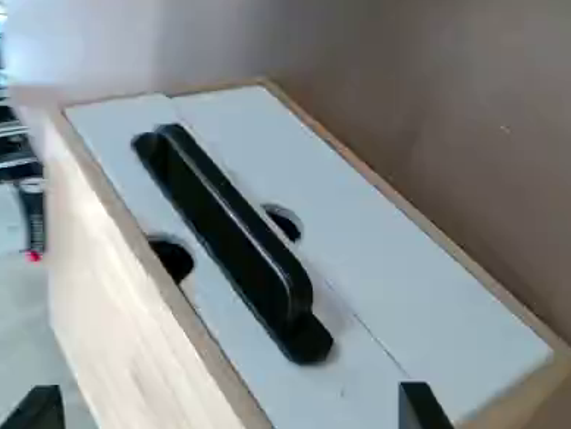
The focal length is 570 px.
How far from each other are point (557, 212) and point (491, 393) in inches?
4.42

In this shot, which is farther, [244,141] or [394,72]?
[244,141]

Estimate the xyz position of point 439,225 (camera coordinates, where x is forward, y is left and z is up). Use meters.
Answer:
(0.411, -0.110, -0.008)

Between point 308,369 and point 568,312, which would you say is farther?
point 568,312

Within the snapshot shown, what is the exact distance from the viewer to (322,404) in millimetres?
282

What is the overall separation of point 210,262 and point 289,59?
0.766ft

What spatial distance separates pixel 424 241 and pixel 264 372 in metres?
0.164

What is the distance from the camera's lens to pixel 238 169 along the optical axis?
0.410 meters

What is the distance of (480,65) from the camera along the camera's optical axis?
35.2 centimetres

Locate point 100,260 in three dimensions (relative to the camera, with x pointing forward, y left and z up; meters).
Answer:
(0.377, 0.124, -0.031)

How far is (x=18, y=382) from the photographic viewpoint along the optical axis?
5.031ft

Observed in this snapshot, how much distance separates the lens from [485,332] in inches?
13.63

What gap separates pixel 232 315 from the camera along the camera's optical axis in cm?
31.1

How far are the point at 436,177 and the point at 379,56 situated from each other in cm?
9.8

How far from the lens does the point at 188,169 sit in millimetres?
350

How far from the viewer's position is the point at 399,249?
0.385m

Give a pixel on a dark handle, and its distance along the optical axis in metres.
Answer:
(237, 244), 0.319 metres
